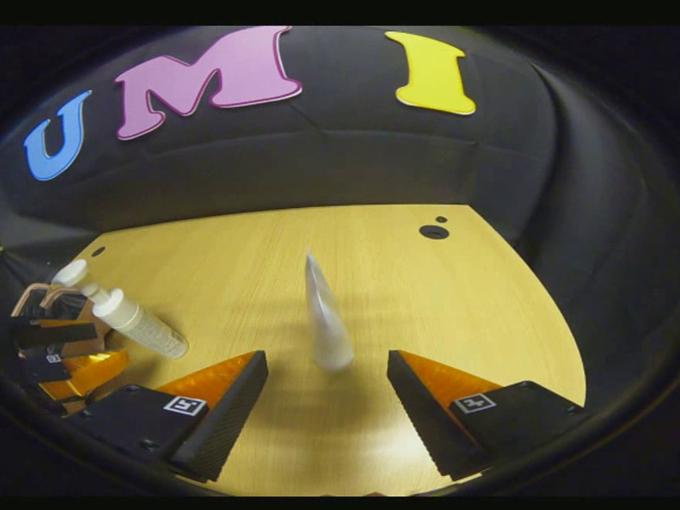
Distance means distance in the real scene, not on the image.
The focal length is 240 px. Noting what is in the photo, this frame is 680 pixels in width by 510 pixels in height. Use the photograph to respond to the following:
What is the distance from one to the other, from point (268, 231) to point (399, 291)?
0.852 feet

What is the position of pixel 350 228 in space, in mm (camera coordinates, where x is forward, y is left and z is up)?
(403, -18, 53)

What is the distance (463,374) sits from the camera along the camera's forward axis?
96 mm

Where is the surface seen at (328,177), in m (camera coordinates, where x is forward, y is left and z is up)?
(0.442, 0.021, 0.177)

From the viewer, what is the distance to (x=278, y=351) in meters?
0.209

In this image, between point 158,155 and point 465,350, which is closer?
point 465,350

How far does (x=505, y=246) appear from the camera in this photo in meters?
0.364

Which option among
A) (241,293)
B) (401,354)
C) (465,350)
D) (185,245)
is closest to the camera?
(401,354)

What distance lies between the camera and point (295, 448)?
121 millimetres

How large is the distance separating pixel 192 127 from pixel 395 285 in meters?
0.472

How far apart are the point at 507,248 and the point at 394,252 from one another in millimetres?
247

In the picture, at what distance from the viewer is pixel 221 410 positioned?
62mm

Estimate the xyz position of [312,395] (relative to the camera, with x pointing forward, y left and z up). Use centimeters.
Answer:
(17.0, 2.2, -14.1)

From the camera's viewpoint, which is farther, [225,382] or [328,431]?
[328,431]

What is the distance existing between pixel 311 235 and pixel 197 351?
26.9 centimetres

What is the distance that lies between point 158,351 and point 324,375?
0.184 m

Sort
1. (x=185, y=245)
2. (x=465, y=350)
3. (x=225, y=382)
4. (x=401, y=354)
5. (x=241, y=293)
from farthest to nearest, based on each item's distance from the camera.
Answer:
(x=185, y=245) → (x=241, y=293) → (x=465, y=350) → (x=401, y=354) → (x=225, y=382)

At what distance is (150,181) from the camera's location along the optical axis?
367mm

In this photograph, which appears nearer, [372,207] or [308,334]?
[308,334]

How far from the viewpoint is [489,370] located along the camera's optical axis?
0.574 ft

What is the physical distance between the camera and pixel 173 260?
347mm

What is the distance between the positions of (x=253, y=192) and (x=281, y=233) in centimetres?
14.9

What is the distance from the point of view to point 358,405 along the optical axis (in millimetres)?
161
